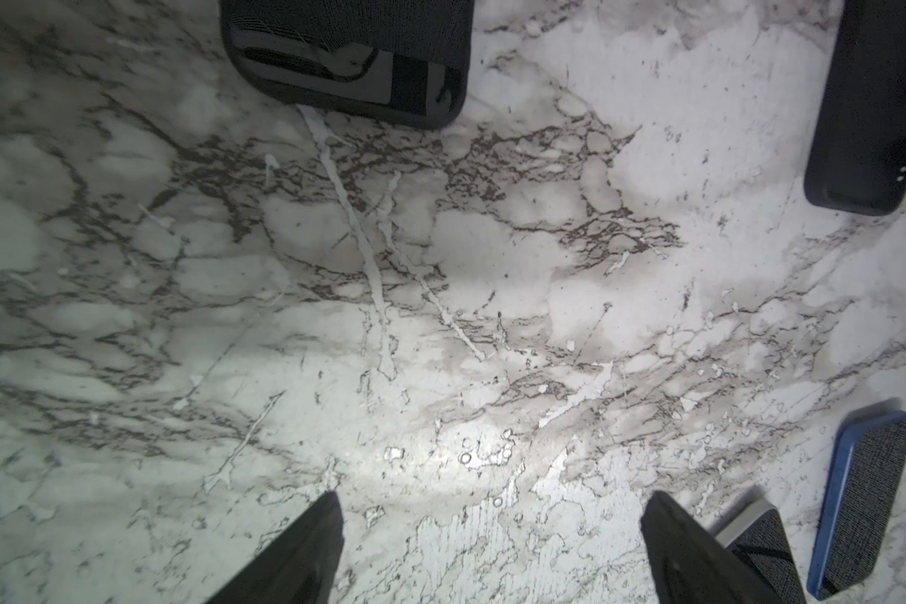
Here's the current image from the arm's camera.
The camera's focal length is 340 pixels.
- Does the phone near [375, 58] appear on the right-hand side relative to the gripper? True or false?
- false
- Tell me the along-axis distance from the gripper's tips to the phone near [375, 58].
- 8.0 cm
